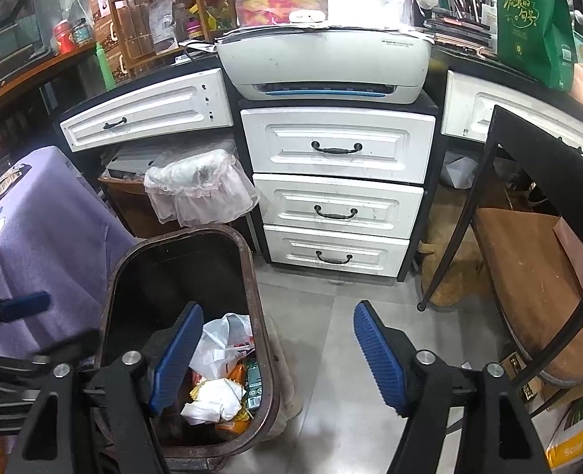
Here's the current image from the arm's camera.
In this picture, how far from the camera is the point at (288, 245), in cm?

approx. 81.3 cm

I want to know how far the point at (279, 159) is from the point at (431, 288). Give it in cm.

approx. 55.8 cm

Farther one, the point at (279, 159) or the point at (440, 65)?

the point at (279, 159)

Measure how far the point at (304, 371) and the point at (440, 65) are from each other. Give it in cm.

approx. 83.3 cm

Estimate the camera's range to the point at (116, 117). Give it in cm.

approx. 59.5 cm

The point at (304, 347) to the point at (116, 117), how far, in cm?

approx. 89.8 cm

